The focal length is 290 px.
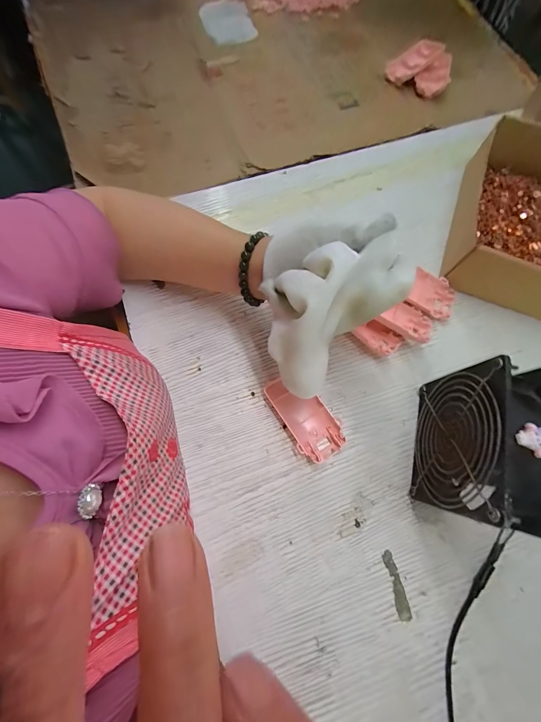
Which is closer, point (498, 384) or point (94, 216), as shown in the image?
point (498, 384)

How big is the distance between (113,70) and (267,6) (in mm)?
348

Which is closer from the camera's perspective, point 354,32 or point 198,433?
point 198,433

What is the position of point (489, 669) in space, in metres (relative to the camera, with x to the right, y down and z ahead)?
(0.189, 0.267, 0.256)

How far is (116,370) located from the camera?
243 millimetres

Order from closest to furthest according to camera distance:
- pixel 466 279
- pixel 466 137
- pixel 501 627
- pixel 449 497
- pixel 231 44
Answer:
pixel 449 497 < pixel 501 627 < pixel 466 279 < pixel 466 137 < pixel 231 44

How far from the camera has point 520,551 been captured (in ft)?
0.937

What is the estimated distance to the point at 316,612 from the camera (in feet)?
0.877

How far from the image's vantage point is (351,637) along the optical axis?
0.863 feet

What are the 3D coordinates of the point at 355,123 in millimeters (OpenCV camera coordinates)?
(128, -358, 445)

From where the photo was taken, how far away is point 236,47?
0.498 m

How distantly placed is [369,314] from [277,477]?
184 millimetres

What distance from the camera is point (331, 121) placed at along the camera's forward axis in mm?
441

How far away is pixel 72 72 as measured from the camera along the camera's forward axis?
1.471 ft

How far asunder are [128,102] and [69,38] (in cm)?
12.6

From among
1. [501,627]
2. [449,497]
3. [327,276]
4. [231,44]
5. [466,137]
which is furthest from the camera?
[231,44]

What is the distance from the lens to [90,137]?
41.3 centimetres

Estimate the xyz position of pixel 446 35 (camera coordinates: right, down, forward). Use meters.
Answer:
(0.325, -0.599, 0.543)

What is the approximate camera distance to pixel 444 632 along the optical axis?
265 mm

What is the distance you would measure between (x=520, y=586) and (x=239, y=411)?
0.313 meters

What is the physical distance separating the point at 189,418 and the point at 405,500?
23.6 centimetres

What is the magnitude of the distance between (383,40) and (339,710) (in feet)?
3.164

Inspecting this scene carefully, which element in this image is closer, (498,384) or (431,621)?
(498,384)
